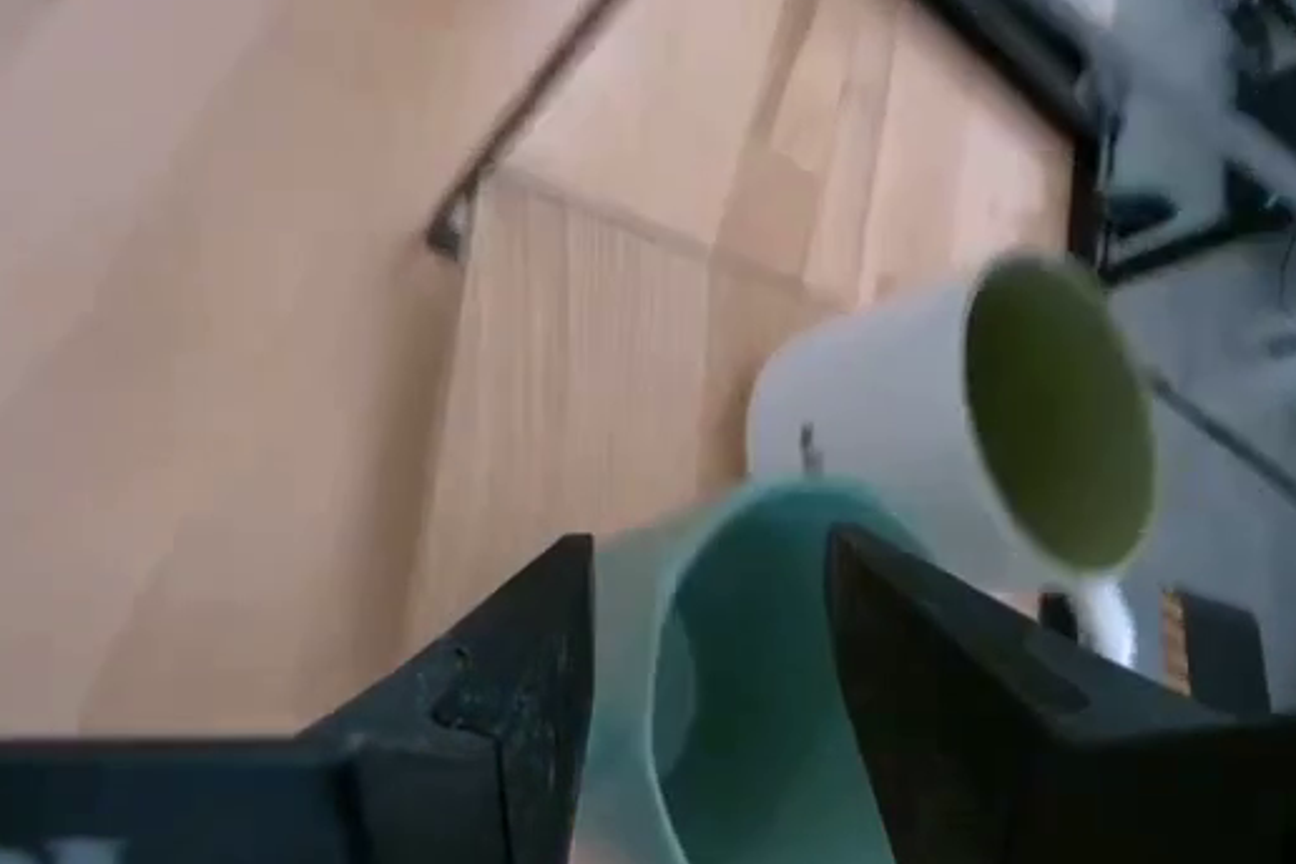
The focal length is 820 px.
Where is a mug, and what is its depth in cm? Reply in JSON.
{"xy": [958, 395], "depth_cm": 20.5}
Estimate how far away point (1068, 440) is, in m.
0.26
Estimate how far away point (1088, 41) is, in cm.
54.5
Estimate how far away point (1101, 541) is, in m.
0.23
